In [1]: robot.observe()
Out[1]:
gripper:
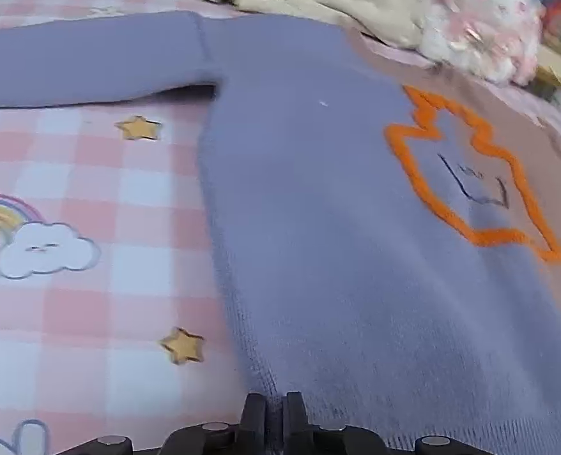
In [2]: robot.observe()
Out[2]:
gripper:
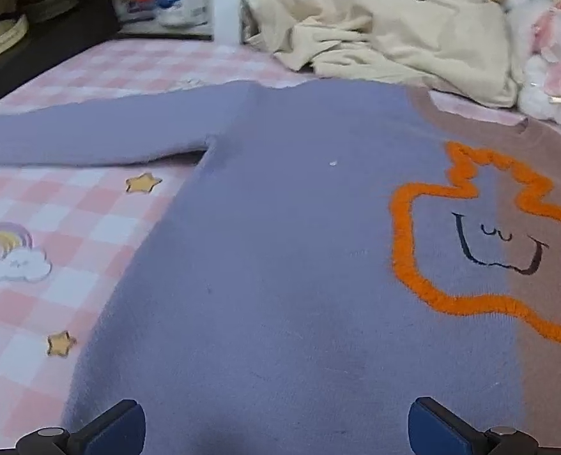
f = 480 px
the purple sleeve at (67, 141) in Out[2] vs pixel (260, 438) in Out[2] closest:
pixel (260, 438) in Out[2]
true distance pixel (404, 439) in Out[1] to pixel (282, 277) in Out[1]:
81 mm
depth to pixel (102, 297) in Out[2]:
235 mm
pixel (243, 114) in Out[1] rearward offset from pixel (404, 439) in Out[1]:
132 mm
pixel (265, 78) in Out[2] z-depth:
486 mm
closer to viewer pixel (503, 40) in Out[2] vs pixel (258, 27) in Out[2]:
pixel (503, 40) in Out[2]
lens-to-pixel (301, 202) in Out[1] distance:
232 mm
